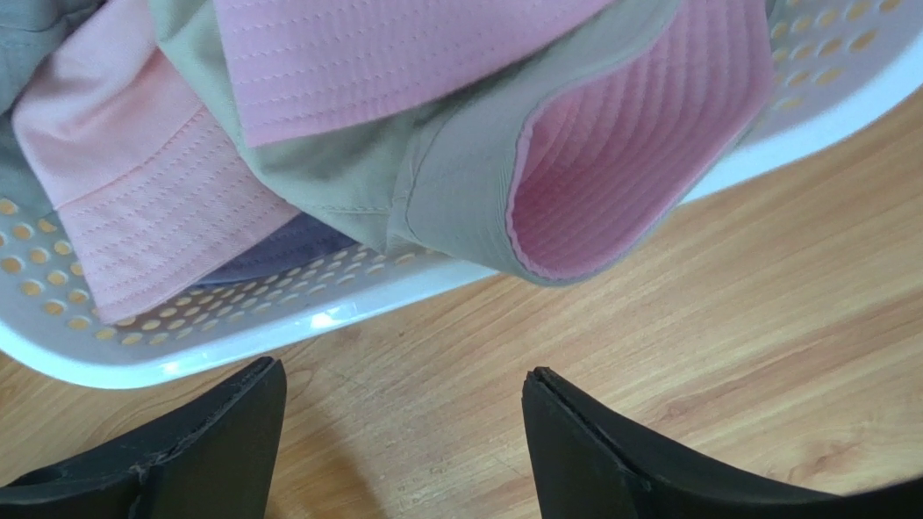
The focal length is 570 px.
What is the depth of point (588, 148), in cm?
19.4
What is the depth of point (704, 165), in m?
0.15
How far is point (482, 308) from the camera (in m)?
0.27
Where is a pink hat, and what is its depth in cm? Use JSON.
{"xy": [167, 207], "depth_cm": 21.7}
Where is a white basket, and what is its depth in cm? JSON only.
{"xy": [861, 49], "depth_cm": 15.7}
